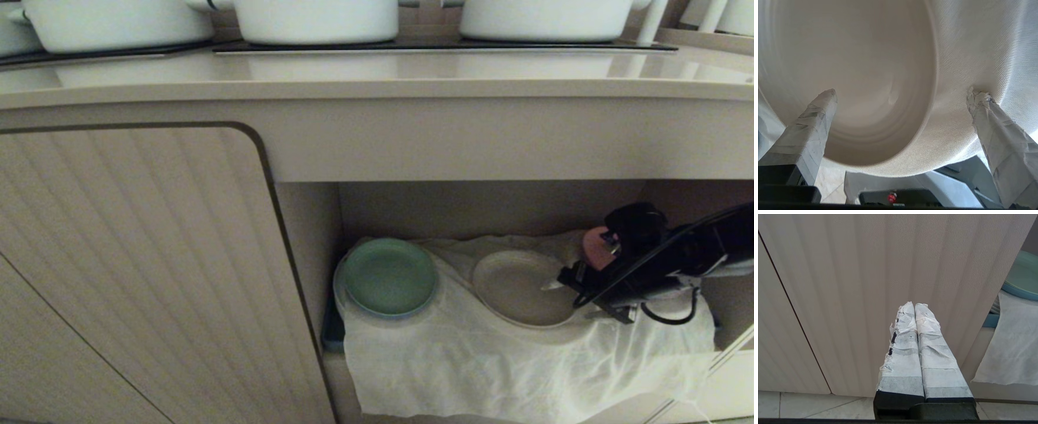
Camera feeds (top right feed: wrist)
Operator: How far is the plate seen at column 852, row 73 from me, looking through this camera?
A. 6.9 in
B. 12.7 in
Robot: A
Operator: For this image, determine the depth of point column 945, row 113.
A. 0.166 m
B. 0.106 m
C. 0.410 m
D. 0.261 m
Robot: A
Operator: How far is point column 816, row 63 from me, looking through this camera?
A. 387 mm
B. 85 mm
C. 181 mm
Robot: C
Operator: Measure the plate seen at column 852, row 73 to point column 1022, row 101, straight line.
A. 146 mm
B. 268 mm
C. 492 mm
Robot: A
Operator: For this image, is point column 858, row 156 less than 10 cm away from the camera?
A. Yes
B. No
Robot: B
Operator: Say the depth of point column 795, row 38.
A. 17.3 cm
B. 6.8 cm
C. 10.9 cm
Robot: A
